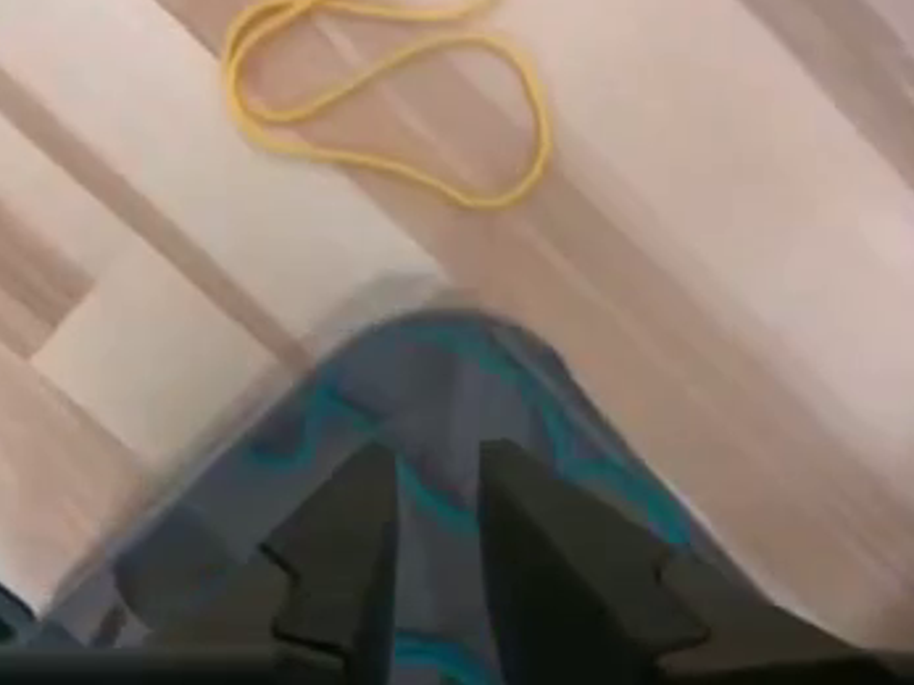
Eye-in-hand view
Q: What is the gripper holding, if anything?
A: The gripper doesn't appear to be holding anything.
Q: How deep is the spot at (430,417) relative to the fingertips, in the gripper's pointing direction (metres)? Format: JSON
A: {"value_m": 0.101}
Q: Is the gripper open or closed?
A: Open, with a gap between the fingers
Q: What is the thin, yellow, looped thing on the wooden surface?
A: It looks like a yellow cord or string.
